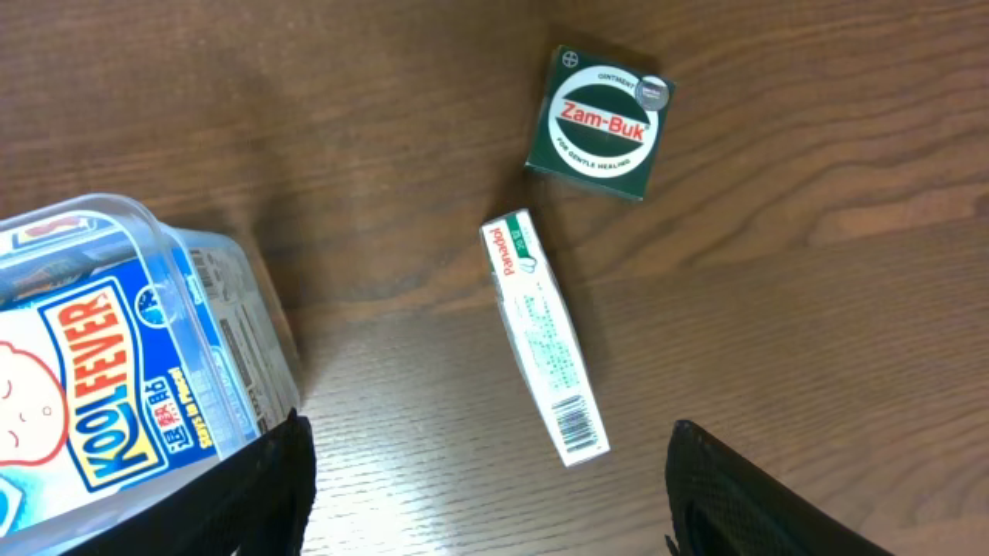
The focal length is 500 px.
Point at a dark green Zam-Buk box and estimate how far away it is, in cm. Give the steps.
Position in the image: (606, 102)
Edge pixels: (582, 183), (616, 66)
Size in pixels = sqrt((616 - 582)^2 + (183 - 66)^2) = 122 px
Physical size: about 6.1 cm
Depth = focal length * physical size / size in pixels = 500 * 6.1 / 122 = 25.0 cm
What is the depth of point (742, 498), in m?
0.07
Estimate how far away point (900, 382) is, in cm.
29.6
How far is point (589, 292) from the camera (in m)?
0.28
